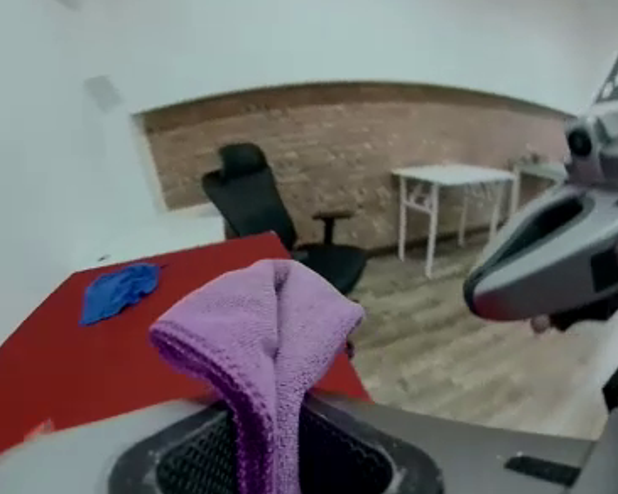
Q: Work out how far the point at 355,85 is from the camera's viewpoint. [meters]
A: Looks like 1.835 meters.
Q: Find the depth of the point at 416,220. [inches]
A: Approximately 93.7 inches.
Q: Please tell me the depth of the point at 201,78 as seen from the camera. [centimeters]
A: Maybe 136.0 centimeters.
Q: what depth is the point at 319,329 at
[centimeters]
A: 11.2 centimeters, roughly.
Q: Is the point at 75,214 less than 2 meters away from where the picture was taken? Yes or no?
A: Yes.
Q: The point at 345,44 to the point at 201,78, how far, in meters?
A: About 1.030 meters.
